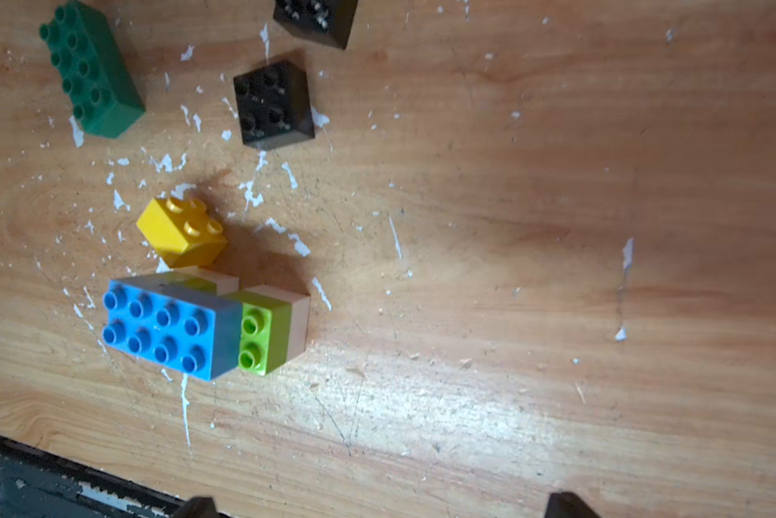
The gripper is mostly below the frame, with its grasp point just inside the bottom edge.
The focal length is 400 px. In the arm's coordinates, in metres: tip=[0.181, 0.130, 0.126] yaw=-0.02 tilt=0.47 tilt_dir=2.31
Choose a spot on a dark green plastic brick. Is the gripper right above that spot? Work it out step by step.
Dark green plastic brick: pixel (77, 36)
Going straight down, the gripper lands at: (459, 366)
Offset right in the image ≈ -0.216 m
Offset up in the image ≈ 0.163 m
Image right, in the arm's axes = (cos(yaw), sin(yaw)) = (cos(-0.02), sin(-0.02)) = (1.000, -0.020)
Image up, in the arm's axes = (-sin(yaw), cos(yaw)) = (0.020, 1.000)
Move = offset right · image right + offset up · image up = -0.216 · (1.000, -0.020) + 0.163 · (0.020, 1.000) = (-0.213, 0.167) m
Goal = tip + move = (0.181, 0.130) + (-0.213, 0.167) = (-0.032, 0.297) m
Distance to move = √((-0.213)² + 0.167²) = 0.271 m
Lined up (within 0.02 m)? 0.271 ≥ 0.02, so no
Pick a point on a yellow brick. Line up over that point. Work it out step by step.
Yellow brick: pixel (180, 230)
Going straight down, the gripper lands at: (459, 366)
Offset right in the image ≈ -0.142 m
Offset up in the image ≈ 0.062 m
Image right, in the arm's axes = (cos(yaw), sin(yaw)) = (cos(-0.02), sin(-0.02)) = (1.000, -0.020)
Image up, in the arm's axes = (-sin(yaw), cos(yaw)) = (0.020, 1.000)
Move = offset right · image right + offset up · image up = -0.142 · (1.000, -0.020) + 0.062 · (0.020, 1.000) = (-0.141, 0.065) m
Goal = tip + move = (0.181, 0.130) + (-0.141, 0.065) = (0.040, 0.195) m
Distance to move = √((-0.141)² + 0.065²) = 0.155 m
Lined up to begin with (within 0.02 m)? 0.155 ≥ 0.02, so no
